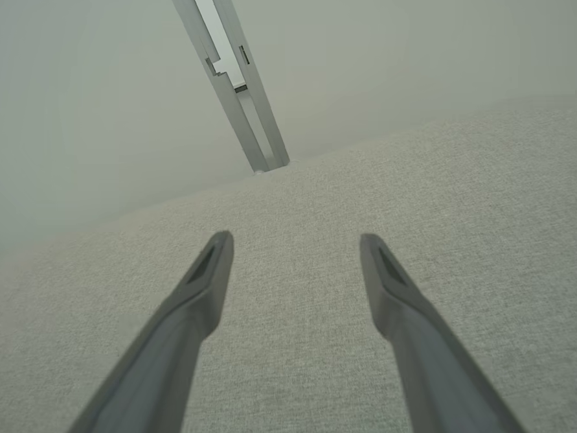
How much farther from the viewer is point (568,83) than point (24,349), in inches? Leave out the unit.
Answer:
13.4
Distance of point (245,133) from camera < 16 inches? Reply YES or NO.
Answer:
NO
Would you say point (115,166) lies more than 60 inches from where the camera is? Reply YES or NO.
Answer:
NO
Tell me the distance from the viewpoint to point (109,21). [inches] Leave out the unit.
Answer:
23.4
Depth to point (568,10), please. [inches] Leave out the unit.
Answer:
22.2
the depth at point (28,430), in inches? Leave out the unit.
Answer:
8.8
